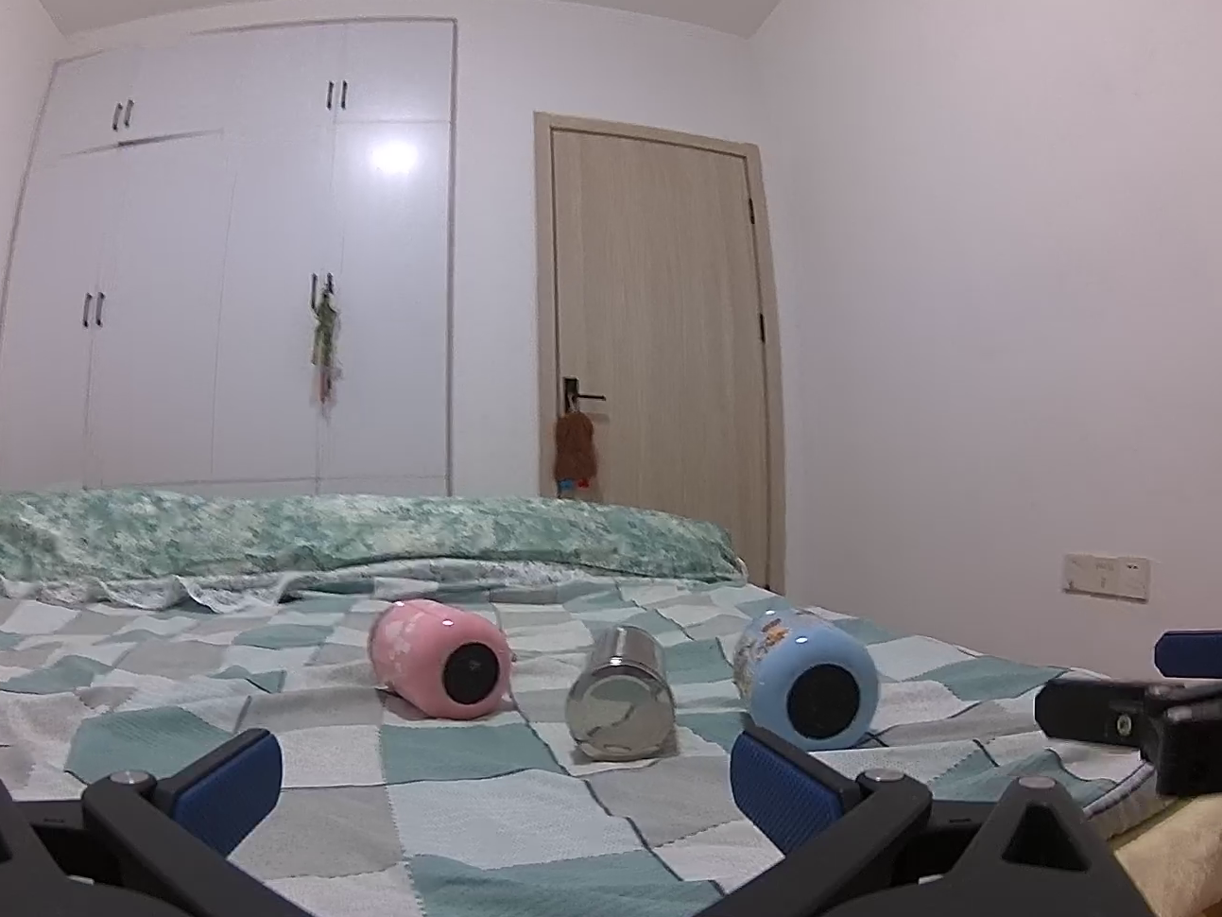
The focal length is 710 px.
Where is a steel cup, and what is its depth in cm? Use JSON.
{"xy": [621, 707], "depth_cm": 39.9}
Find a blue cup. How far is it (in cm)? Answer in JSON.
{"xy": [810, 688], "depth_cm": 37.4}
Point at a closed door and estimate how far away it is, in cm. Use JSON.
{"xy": [654, 346], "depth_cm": 238.1}
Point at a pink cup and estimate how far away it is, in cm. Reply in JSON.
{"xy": [438, 658], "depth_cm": 48.9}
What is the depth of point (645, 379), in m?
2.38
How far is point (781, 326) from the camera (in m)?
2.44
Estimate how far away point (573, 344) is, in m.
2.34
